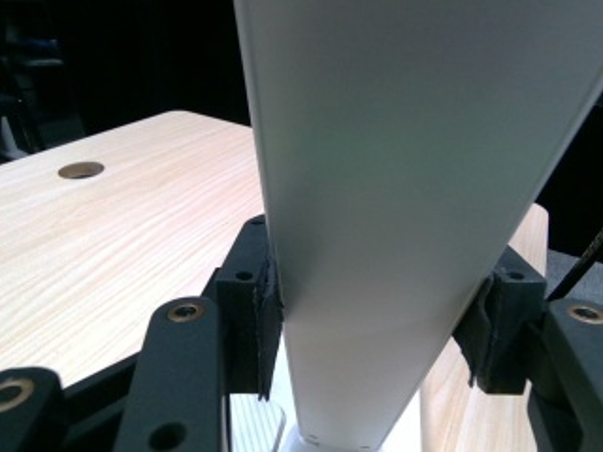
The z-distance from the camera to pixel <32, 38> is 1750 millimeters.
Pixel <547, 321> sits 69 millimeters from the camera.
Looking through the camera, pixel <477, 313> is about 82 millimeters away.
